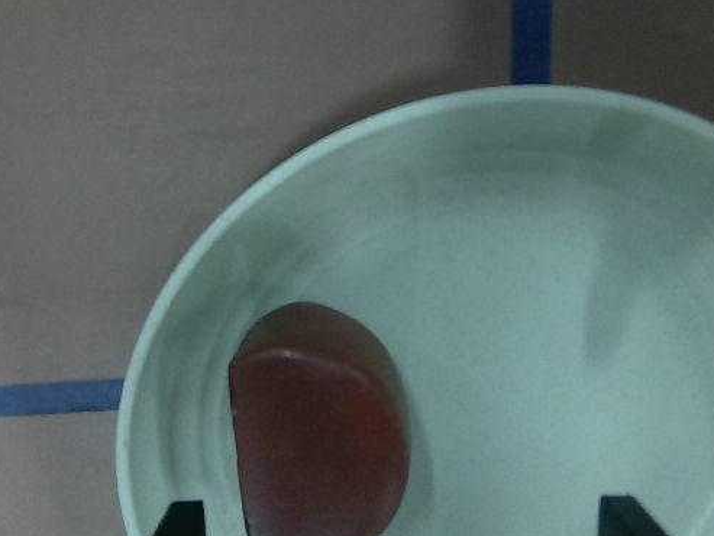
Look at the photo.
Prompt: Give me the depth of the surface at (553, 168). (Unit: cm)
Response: 16.9 centimeters

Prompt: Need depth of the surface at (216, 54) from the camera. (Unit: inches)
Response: 6.5 inches

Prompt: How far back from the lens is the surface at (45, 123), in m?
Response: 0.170 meters

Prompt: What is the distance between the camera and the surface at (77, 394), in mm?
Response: 193 millimeters

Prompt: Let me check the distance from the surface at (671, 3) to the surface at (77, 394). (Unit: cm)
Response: 19.0 centimeters

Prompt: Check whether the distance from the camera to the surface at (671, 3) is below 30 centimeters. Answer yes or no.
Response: yes

